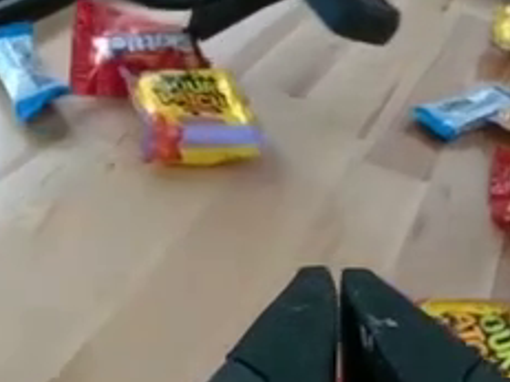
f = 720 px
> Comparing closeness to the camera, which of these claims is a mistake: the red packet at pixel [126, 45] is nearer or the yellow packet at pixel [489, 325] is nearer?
The red packet is nearer.
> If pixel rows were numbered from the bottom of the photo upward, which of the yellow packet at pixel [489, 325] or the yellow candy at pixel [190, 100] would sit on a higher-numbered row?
The yellow candy.
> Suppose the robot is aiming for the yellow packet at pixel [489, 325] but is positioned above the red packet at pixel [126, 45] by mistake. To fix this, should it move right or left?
Right.
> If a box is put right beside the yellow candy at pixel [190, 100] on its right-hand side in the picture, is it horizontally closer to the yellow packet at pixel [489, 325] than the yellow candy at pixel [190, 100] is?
Yes.
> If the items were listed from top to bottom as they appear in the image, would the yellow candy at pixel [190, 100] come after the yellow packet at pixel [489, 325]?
No.
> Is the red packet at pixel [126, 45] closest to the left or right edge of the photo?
Left.
